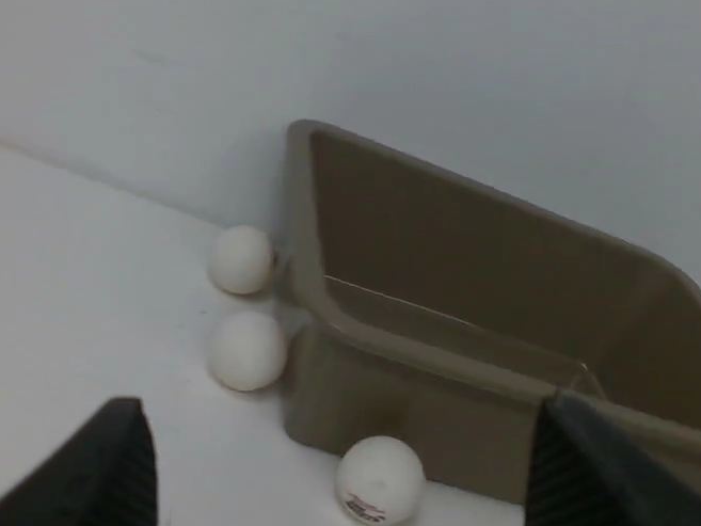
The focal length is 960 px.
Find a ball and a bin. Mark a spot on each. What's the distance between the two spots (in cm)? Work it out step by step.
Ball: pixel (382, 468), depth ≈ 43.5 cm
Bin: pixel (481, 305), depth ≈ 64.7 cm
Gap across the image ≈ 9.6 cm
Depth gap = 64.7 - 43.5 = 21.2 cm
Distance = √(gap across the image² + depth gap²) = √(9.6² + 21.2²) = 23.3 cm
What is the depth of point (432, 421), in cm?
44.9
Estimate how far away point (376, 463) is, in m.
0.436
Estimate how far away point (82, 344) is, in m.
0.474
